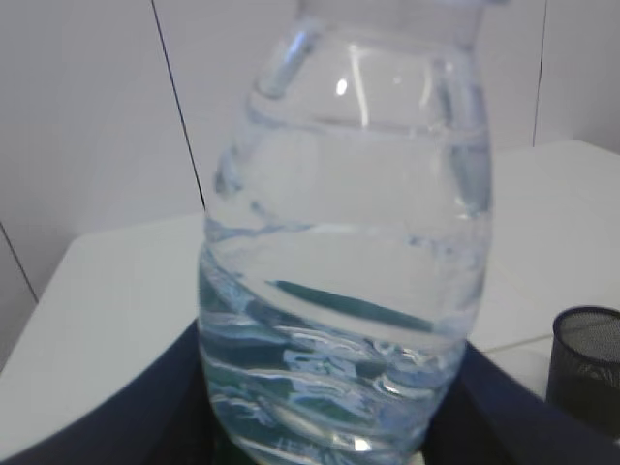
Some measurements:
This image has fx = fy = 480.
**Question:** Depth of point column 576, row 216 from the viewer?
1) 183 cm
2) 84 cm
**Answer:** 2) 84 cm

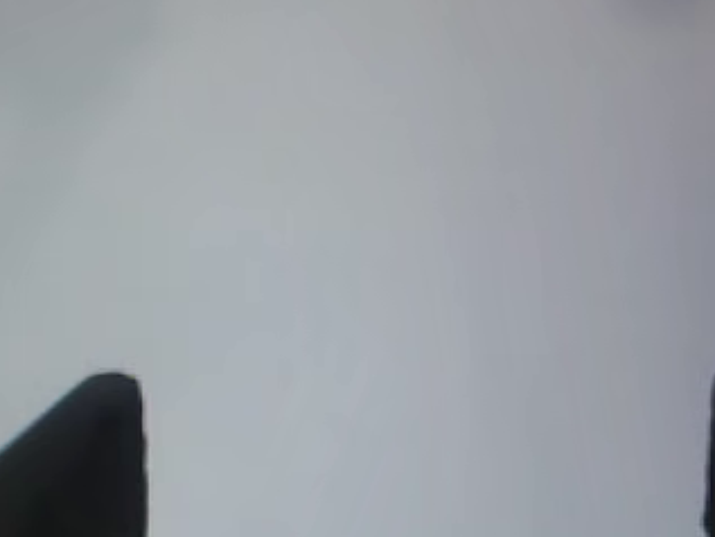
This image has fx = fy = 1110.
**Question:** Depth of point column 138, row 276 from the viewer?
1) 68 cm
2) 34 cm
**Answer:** 2) 34 cm

